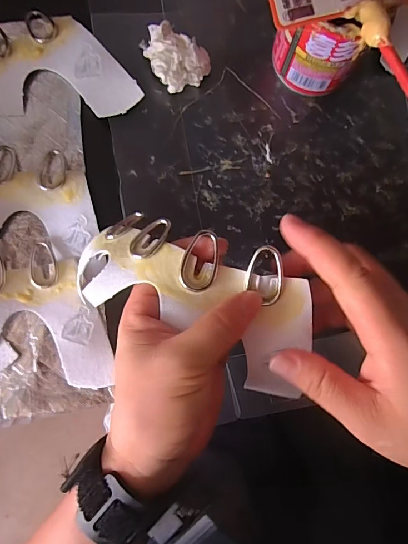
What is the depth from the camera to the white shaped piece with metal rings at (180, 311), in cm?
21.4
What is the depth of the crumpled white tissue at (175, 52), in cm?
27.6
